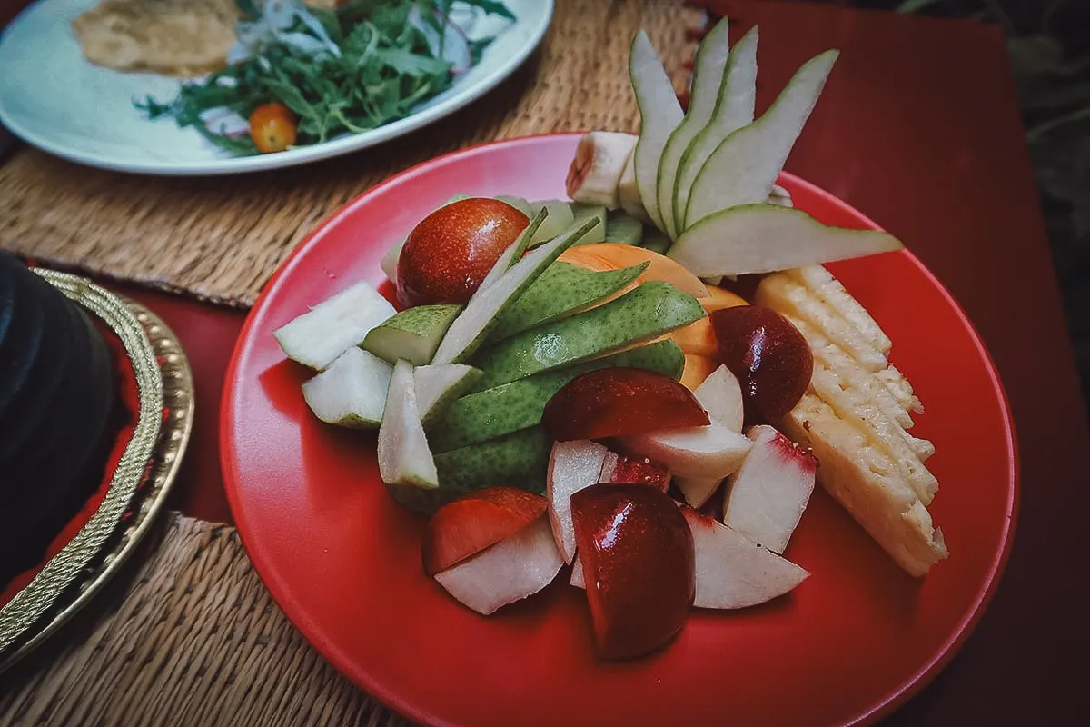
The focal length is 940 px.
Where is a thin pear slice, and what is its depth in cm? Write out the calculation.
Pixel: (770, 242)
Edge pixels: (670, 249), (897, 240)
Apparent size = √((897 - 670)² + (249 - 240)²) = 227 px
Physical size ≈ 7.9 cm
Depth = focal length · physical size / apparent size = 940 · 7.9 / 227 = 32.7 cm
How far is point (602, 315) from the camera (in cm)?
29.7
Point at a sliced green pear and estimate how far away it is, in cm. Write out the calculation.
Pixel: (535, 395)
Edge pixels: (429, 435), (679, 348)
Apparent size = √((679 - 429)² + (435 - 348)²) = 265 px
Physical size ≈ 8.2 cm
Depth = focal length · physical size / apparent size = 940 · 8.2 / 265 = 29.1 cm
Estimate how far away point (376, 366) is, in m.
0.30
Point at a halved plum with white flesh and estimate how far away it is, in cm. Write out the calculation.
Pixel: (632, 567)
Edge pixels: (621, 484), (645, 652)
Apparent size = √((645 - 621)² + (652 - 484)²) = 170 px
Physical size ≈ 4.7 cm
Depth = focal length · physical size / apparent size = 940 · 4.7 / 170 = 26.0 cm
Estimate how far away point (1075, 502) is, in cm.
32.6
